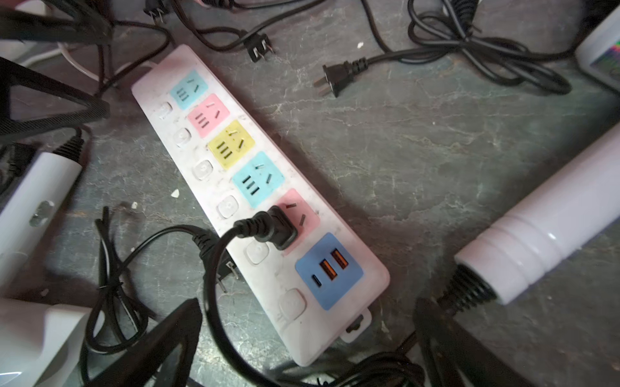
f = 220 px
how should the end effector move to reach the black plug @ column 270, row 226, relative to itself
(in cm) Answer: 2.4 left, 0.7 up, 5.0 forward
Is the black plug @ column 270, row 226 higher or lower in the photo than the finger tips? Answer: Higher
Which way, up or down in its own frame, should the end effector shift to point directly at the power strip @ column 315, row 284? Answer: down
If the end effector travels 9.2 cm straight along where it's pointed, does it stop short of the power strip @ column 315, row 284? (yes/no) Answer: No
